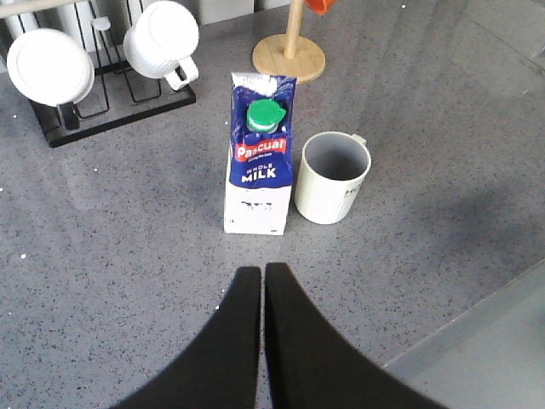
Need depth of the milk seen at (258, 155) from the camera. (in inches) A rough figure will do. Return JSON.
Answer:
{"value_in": 16}
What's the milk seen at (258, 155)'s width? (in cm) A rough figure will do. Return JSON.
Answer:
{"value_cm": 6}
